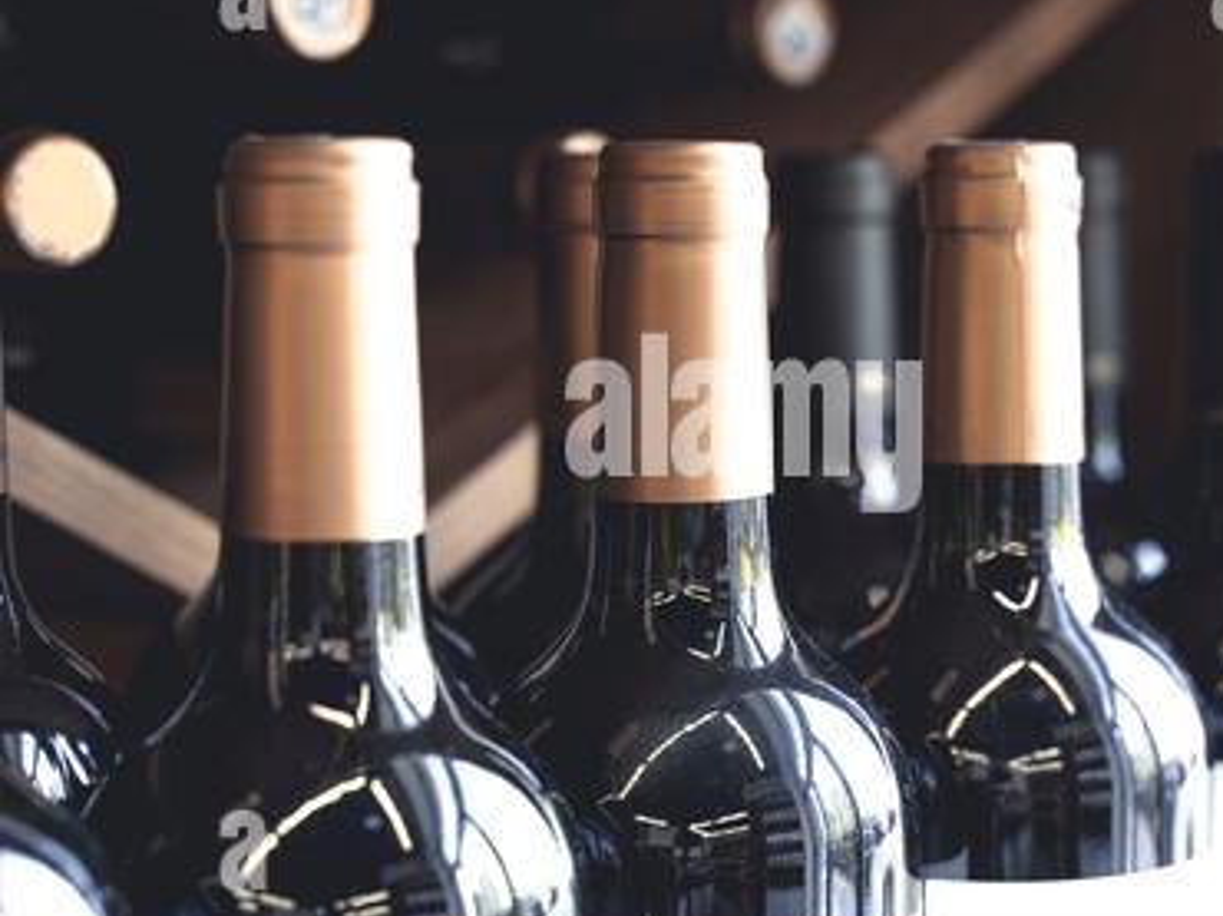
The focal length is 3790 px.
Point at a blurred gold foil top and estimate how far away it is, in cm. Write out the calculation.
Pixel: (322, 342)
Opposite edges: (315, 137), (325, 540)
Size in pixels = sqrt((325 - 315)^2 + (540 - 137)^2) = 403 px
Physical size: about 6.0 cm
Distance = focal length * physical size / size in pixels = 3790 * 6.0 / 403 = 56.4 cm
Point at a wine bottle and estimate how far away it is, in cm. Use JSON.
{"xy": [325, 600], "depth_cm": 59.2}
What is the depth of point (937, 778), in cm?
67.8
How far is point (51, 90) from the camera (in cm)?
82.0
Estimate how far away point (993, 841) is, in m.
0.675
